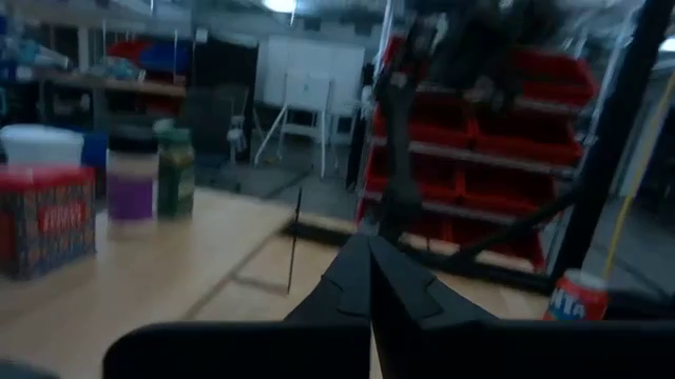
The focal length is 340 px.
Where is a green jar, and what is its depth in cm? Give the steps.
Location: (176, 153)
Edges: (175, 128), (175, 217)
Apparent size = 217 - 128 = 89 px
Actual size ≈ 10.8 cm
Distance = focal length * actual size / apparent size = 340 * 10.8 / 89 = 41.3 cm
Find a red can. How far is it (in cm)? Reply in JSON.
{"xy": [580, 298], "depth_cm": 48.8}
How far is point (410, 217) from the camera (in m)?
0.597
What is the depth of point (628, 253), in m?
3.505
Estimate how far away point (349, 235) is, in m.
0.838
